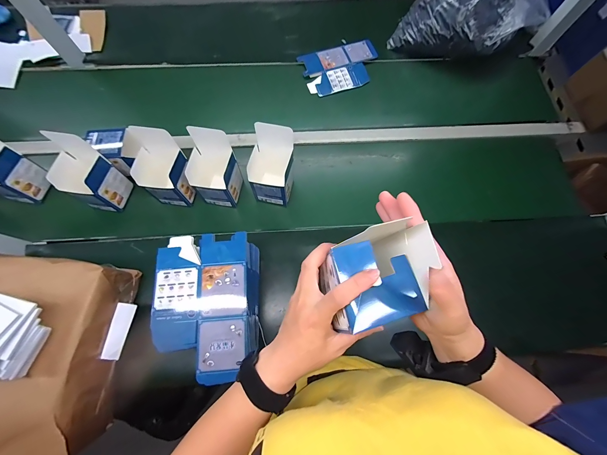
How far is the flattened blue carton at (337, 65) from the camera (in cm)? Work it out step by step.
Endpoints: (303, 75), (377, 55)
Physical span ≈ 23.4 cm
Apparent span = √((377 − 303)² + (75 − 55)²) = 77 px
Focal length ≈ 260 px
Distance from the camera = focal length × physical span ÷ apparent span = 260 × 23.4 ÷ 77 = 79.0 cm
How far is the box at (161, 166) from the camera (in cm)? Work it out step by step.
Endpoints: (162, 128), (162, 202)
Physical span ≈ 16.6 cm
Apparent span = 202 − 128 = 74 px
Distance from the camera = focal length × physical span ÷ apparent span = 260 × 16.6 ÷ 74 = 58.3 cm
